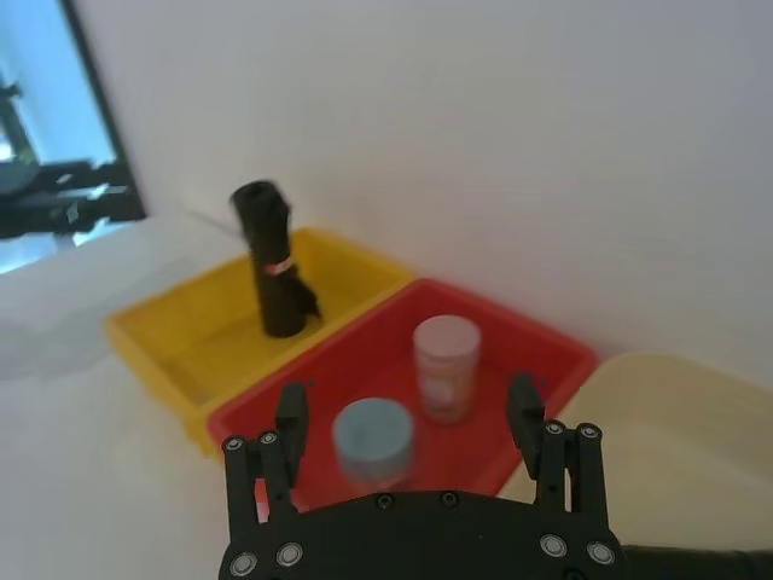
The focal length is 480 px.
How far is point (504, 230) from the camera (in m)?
0.407
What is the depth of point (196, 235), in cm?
71.5
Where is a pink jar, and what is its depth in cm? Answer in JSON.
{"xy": [447, 341], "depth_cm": 36.2}
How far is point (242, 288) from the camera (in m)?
0.514
